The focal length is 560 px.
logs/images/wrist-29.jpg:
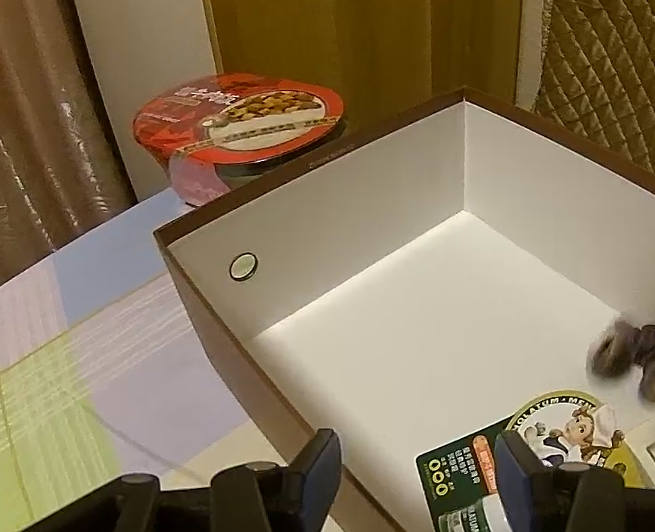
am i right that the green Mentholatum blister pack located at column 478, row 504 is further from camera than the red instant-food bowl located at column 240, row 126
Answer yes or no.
No.

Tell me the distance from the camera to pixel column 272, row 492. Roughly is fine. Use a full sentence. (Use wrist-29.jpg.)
The distance between the lens and pixel column 272, row 492 is 10 centimeters.

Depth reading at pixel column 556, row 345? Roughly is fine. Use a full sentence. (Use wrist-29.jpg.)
Pixel column 556, row 345 has a depth from the camera of 35 centimeters.

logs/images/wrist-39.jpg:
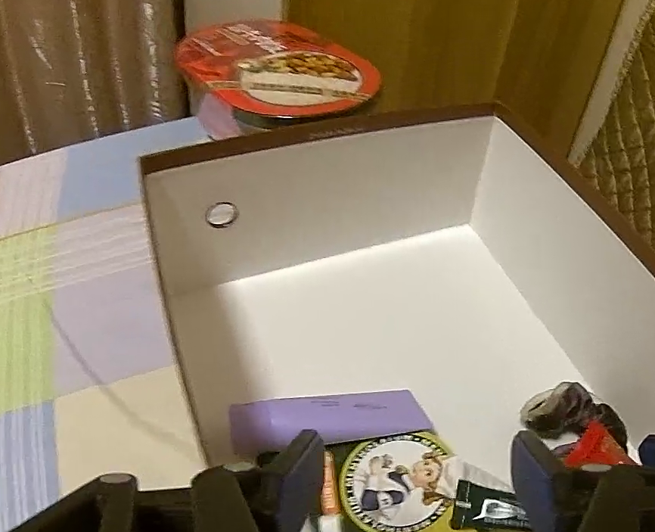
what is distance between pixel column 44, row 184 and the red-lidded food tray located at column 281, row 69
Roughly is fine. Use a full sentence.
Between pixel column 44, row 184 and the red-lidded food tray located at column 281, row 69, the distance is 24 centimeters.

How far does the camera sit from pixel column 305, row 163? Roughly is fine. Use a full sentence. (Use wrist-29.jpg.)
The image puts pixel column 305, row 163 at a depth of 35 centimeters.

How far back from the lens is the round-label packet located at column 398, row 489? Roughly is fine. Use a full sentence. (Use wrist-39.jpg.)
The z-distance from the camera to the round-label packet located at column 398, row 489 is 28 centimeters.

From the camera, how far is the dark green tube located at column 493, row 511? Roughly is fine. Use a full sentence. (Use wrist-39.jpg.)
The camera is separated from the dark green tube located at column 493, row 511 by 25 centimeters.

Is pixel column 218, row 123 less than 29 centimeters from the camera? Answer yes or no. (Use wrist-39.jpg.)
No.

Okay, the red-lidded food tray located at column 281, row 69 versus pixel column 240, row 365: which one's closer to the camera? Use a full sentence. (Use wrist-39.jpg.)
For the red-lidded food tray located at column 281, row 69 versus pixel column 240, row 365, closer to the camera is pixel column 240, row 365.

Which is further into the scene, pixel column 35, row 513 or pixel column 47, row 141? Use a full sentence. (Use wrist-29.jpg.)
Of pixel column 35, row 513 and pixel column 47, row 141, the camera is farther from pixel column 47, row 141.

